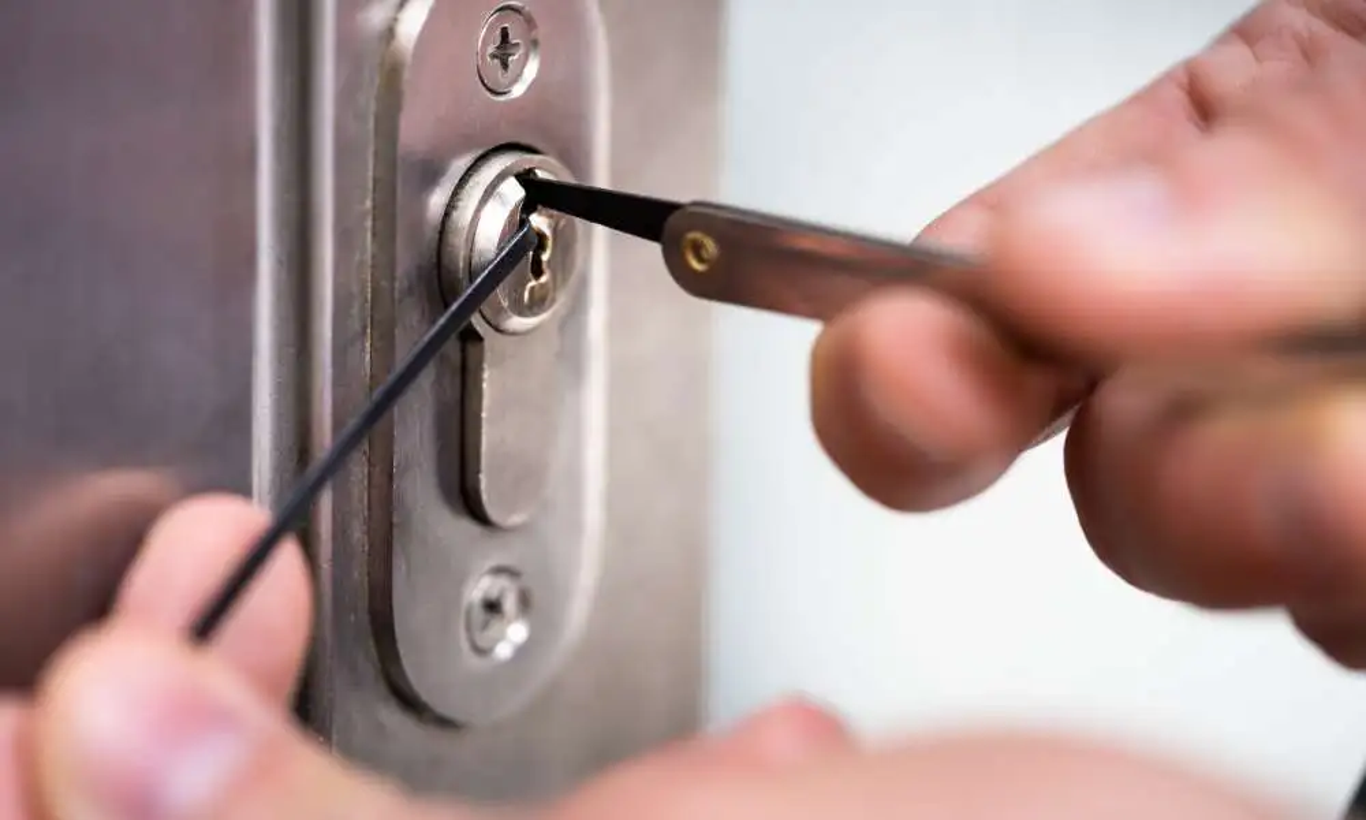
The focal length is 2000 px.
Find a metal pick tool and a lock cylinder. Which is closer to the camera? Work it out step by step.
Metal pick tool: pixel (364, 425), depth ~ 14.9 cm
Lock cylinder: pixel (508, 334), depth ~ 17.5 cm
Depths: 14.9 < 17.5
Answer: metal pick tool
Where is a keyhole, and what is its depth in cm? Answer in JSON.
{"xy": [540, 267], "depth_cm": 17.5}
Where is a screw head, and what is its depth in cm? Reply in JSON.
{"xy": [497, 615], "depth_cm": 18.4}
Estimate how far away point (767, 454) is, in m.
0.219
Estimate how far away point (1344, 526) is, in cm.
13.5
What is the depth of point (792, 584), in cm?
22.0
